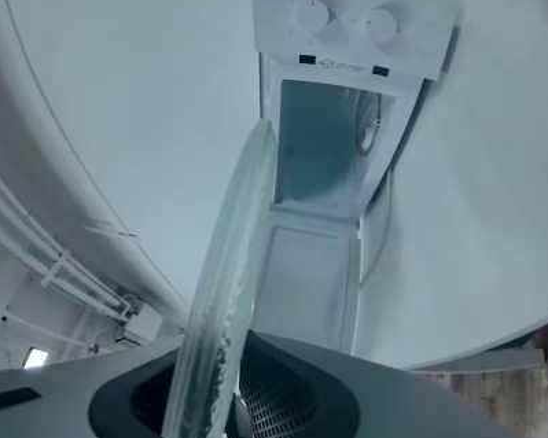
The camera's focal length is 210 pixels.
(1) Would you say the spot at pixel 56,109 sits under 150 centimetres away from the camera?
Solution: Yes
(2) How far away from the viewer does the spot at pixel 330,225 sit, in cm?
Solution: Roughly 48.2 centimetres
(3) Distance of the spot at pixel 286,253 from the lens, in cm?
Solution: Roughly 45.0 centimetres
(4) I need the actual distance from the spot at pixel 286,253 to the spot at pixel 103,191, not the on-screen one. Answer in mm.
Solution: Roughly 1205 millimetres
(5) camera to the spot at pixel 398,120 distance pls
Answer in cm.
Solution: Roughly 31.3 centimetres
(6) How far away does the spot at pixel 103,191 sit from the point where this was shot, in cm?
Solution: Roughly 99.4 centimetres
